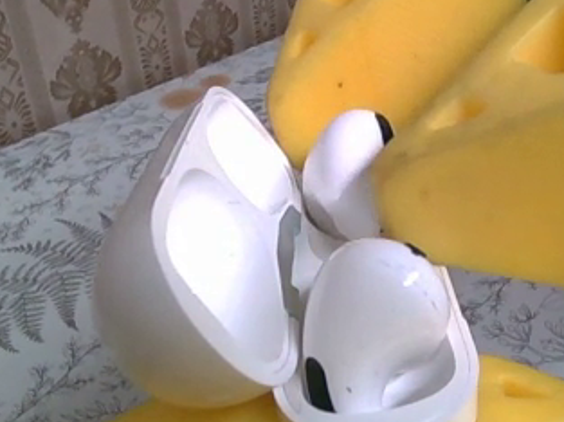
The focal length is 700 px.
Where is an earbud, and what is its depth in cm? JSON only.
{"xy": [379, 311], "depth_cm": 6.8}
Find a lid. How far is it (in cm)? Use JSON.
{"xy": [193, 271], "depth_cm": 6.3}
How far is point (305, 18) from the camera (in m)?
0.12
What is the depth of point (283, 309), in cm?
7.3
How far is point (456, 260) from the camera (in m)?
0.09
